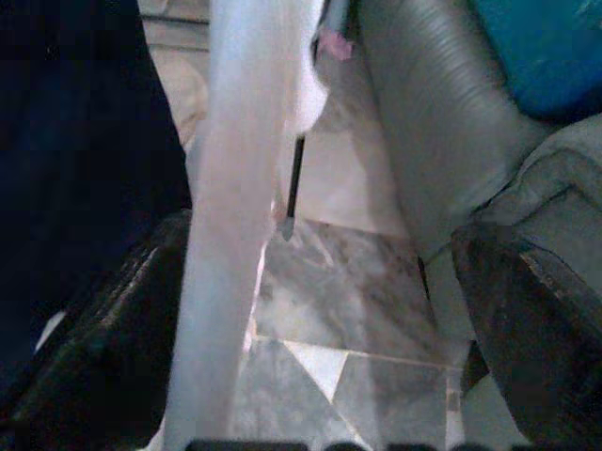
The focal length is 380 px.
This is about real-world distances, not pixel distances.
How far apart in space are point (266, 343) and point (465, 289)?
0.70m

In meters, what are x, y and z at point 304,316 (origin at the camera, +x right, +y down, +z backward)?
(0.010, 0.195, -0.789)

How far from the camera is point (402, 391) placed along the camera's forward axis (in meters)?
0.74

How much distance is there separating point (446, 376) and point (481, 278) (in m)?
0.79

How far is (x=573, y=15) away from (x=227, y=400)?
0.63 meters

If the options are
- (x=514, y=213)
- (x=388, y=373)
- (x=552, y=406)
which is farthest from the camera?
(x=388, y=373)

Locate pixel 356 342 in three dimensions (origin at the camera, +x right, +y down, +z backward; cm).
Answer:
(11.7, 24.6, -77.9)

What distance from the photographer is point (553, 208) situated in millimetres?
501

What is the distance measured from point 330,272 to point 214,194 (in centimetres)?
79.4

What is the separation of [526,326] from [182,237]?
68 mm

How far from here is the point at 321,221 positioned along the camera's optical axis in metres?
0.91

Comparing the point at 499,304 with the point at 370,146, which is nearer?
the point at 499,304

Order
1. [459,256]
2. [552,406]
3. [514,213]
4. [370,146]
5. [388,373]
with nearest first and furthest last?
1. [552,406]
2. [459,256]
3. [514,213]
4. [388,373]
5. [370,146]

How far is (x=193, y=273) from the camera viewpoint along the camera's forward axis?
2.51 inches

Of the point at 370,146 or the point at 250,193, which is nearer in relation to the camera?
the point at 250,193

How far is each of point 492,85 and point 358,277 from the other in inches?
17.85

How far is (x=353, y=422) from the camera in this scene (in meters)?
0.70

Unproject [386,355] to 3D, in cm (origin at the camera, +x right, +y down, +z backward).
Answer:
(17.6, 27.2, -77.5)

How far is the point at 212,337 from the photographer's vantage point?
0.06 meters

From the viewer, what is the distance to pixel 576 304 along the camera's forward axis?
63mm

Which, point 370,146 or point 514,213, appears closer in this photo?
point 514,213

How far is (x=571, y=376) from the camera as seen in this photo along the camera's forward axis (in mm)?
61

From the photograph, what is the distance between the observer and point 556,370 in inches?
2.49
